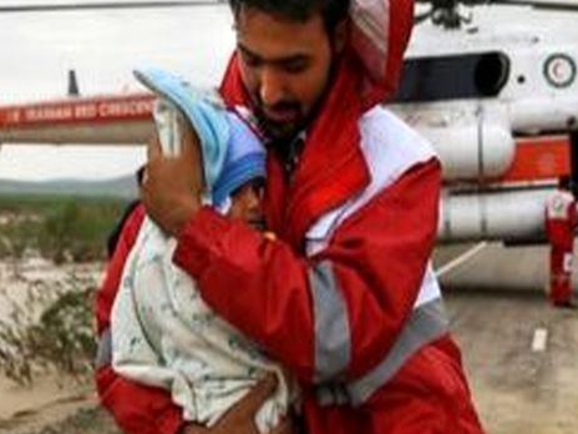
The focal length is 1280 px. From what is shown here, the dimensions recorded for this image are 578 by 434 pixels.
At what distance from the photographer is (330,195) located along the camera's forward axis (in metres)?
2.09

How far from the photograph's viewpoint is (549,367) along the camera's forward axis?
1264 centimetres

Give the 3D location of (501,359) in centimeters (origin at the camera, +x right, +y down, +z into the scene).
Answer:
(220, 147, 1310)

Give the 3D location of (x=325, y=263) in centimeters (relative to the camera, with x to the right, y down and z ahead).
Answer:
(6, 7, 200)

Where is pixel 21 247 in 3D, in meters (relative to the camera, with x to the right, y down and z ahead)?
(-7.48, 0.90, 37.30)

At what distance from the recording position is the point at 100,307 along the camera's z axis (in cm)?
236

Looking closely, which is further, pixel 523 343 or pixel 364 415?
pixel 523 343

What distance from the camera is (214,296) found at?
1.95 meters

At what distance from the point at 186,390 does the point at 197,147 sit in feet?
1.29

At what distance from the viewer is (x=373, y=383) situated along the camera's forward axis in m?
2.05

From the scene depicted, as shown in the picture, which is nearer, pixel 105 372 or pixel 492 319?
pixel 105 372

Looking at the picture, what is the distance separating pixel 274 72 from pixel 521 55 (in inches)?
701

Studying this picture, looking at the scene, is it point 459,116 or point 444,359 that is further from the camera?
point 459,116

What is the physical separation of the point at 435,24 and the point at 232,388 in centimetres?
1699

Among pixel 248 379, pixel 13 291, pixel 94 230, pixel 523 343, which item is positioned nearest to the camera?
pixel 248 379

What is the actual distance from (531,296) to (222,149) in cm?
1917

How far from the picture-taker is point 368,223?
2056 mm

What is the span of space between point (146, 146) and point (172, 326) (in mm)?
309

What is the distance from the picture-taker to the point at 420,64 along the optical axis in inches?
762

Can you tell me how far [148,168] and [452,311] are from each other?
16.3 metres

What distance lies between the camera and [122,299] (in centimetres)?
222

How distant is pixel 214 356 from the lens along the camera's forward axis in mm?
2083

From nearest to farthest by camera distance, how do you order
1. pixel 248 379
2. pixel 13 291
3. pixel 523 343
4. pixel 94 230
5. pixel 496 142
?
pixel 248 379
pixel 523 343
pixel 496 142
pixel 13 291
pixel 94 230
